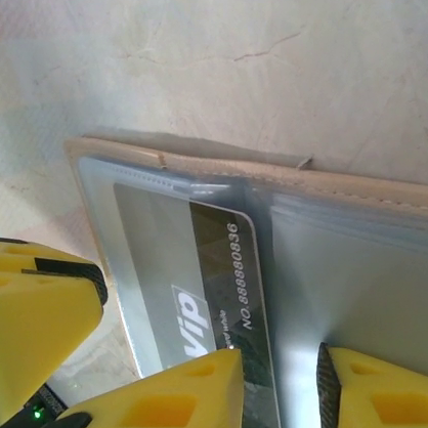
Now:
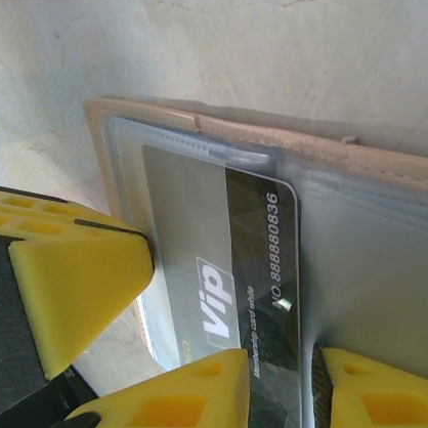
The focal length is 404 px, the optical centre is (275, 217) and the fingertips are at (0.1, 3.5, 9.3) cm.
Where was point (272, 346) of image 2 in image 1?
[248, 365]
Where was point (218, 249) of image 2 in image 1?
[190, 277]
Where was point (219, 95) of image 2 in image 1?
[185, 135]
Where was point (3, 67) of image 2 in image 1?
out of view
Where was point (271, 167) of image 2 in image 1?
[237, 195]
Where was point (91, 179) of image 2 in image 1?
[72, 213]
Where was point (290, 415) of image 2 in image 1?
out of view
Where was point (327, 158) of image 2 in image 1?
[286, 183]
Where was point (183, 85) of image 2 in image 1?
[153, 127]
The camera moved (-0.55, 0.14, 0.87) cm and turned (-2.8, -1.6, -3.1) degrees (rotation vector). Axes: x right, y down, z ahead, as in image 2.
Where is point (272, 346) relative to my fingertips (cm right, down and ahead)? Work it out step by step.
Match in image 1: (248, 365)
Lens distortion: small
Without the rotation = (248, 365) rotated by (2.8, 1.6, 3.1) degrees = (252, 341)
Parallax in x = 252 − 272 = -20 px
Pixels from centre = 252 − 275 = -23 px
Depth = (focal length × move right − pixels from centre × move ahead) / parallax = (404 × (-0.55) − (-23) × 0.87) / (-20) = (-222.2 − (-20.01)) / (-20) = -202.19 / (-20) = 10.1 cm
Right of the camera = (x − centre x) × depth / focal length = (272 − 275) × 10.1 / 404 = -0.1 cm
Down from the camera = (y − centre y) × depth / focal length = (346 − 217) × 10.1 / 404 = 3.2 cm
From the fingertips = (right, down, depth) − fingertips = (-0.1, 3.2, 10.1) − (0.1, 3.5, 9.3) = (-0.2, -0.3, 0.8) cm
Is that point where the fingertips would close? maybe
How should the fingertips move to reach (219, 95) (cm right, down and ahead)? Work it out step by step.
Match in image 1: (185, 135)
Lens distortion: small
Without the rotation = (185, 135) rotated by (2.8, 1.6, 3.1) degrees = (201, 110)
Parallax in x = 201 − 219 = -18 px
Pixels from centre = 201 − 275 = -74 px
Depth = (focal length × move right − pixels from centre × move ahead) / parallax = (404 × (-0.55) − (-74) × 0.87) / (-18) = (-222.2 − (-64.38)) / (-18) = -157.82 / (-18) = 8.8 cm
Right of the camera = (x − centre x) × depth / focal length = (219 − 275) × 8.8 / 404 = -1.2 cm
Down from the camera = (y − centre y) × depth / focal length = (95 − 217) × 8.8 / 404 = -2.7 cm
From the fingertips = (right, down, depth) − fingertips = (-1.2, -2.7, 8.8) − (0.1, 3.5, 9.3) = (-1.3, -6.2, -0.5) cm
Is that point where the fingertips would close? no
